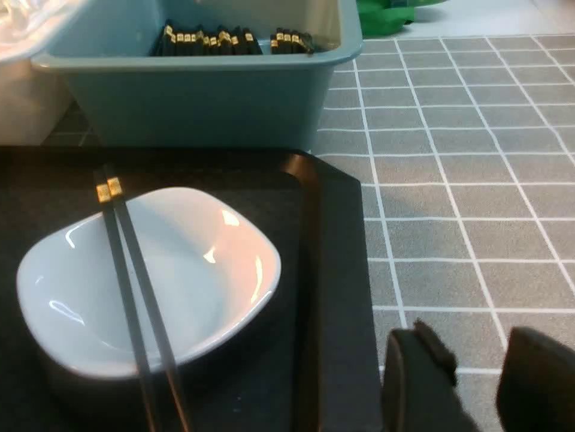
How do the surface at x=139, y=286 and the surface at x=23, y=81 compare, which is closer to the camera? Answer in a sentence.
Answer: The surface at x=139, y=286 and the surface at x=23, y=81 differ in depth, and the closer of them is the surface at x=139, y=286.
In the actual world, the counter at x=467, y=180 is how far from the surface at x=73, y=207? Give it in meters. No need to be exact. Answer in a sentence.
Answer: A straight line from the counter at x=467, y=180 to the surface at x=73, y=207 would be 0.28m long.
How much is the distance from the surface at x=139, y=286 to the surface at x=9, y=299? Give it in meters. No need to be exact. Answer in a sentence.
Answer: The surface at x=9, y=299 lies at a distance from the surface at x=139, y=286 of about 0.08m.
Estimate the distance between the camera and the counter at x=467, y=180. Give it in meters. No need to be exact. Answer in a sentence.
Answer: Measured from the camera, the counter at x=467, y=180 is 0.40m away.
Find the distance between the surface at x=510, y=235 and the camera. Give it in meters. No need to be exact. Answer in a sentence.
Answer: Seen from the camera, the surface at x=510, y=235 lies at a depth of 0.35m.
